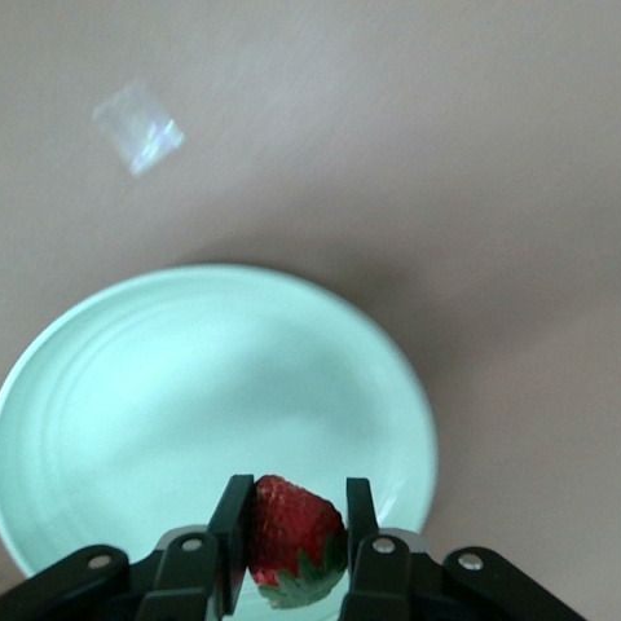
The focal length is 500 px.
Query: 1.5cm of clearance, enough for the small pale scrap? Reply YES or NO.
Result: NO.
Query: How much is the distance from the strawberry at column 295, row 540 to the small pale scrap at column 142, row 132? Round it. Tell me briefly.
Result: My estimate is 17cm.
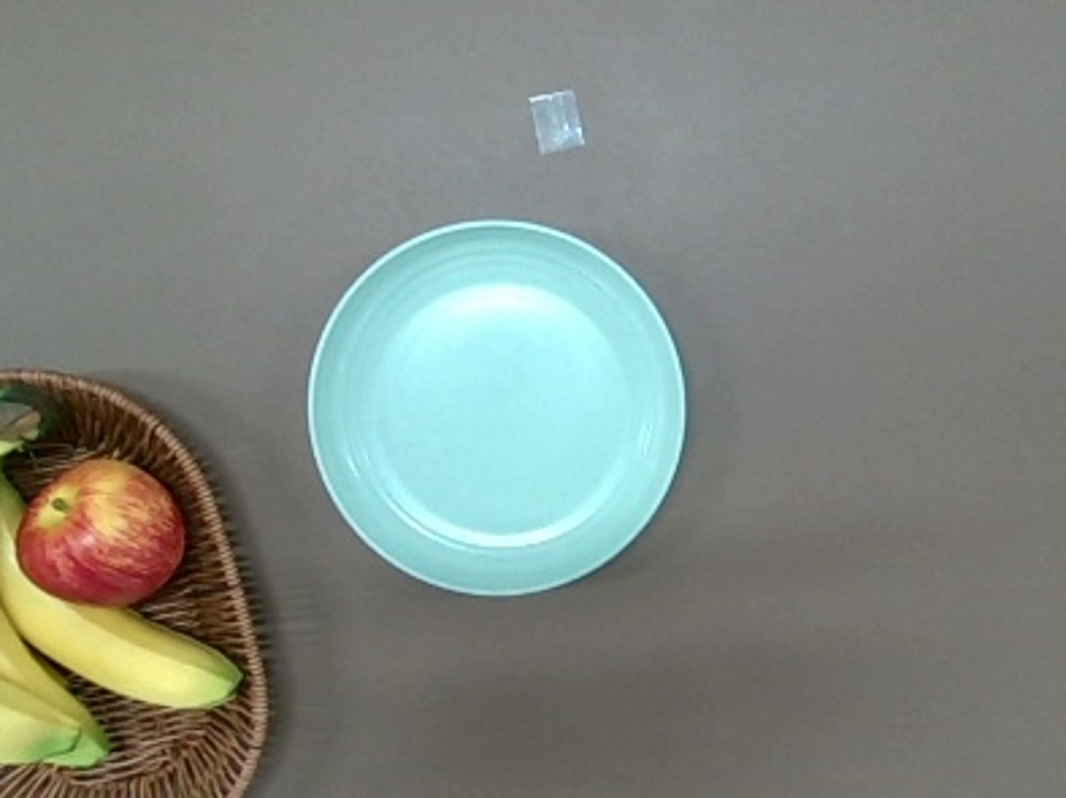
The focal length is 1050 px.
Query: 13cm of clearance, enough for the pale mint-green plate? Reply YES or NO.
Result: NO.
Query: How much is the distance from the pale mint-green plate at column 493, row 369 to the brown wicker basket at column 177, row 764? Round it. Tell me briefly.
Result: My estimate is 29cm.
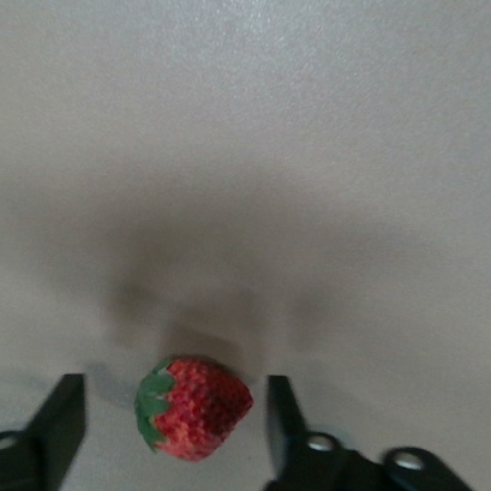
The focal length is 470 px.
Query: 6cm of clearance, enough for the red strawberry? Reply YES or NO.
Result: YES.
